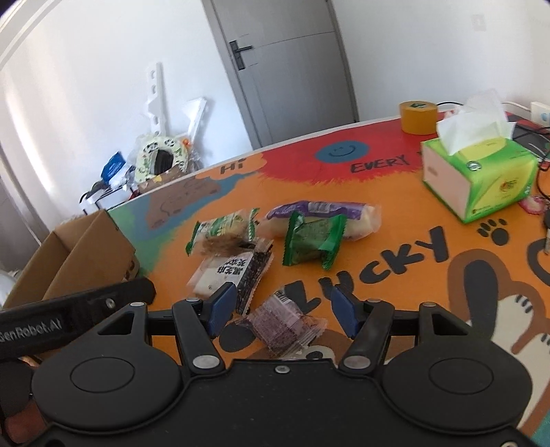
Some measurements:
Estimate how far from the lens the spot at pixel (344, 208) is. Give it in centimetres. about 24.2 cm
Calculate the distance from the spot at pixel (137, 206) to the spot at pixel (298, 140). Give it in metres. about 0.383 m
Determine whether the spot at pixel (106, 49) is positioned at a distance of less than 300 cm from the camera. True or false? true
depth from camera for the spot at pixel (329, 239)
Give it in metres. about 0.229 m
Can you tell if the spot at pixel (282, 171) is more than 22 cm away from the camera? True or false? true
